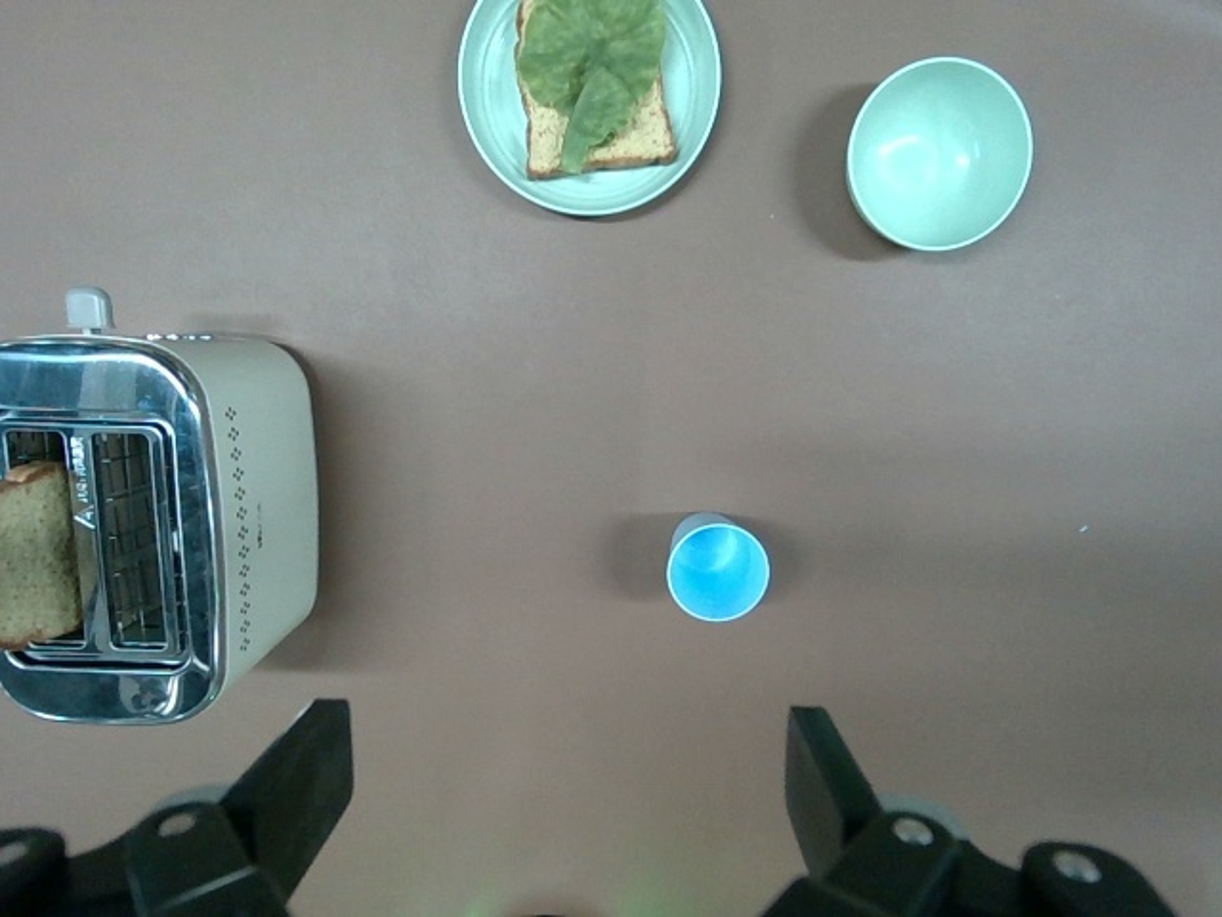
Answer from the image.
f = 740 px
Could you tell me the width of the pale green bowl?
13.4 cm.
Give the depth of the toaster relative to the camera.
50.9 cm.
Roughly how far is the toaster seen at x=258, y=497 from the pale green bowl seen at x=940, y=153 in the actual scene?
57.2 cm.
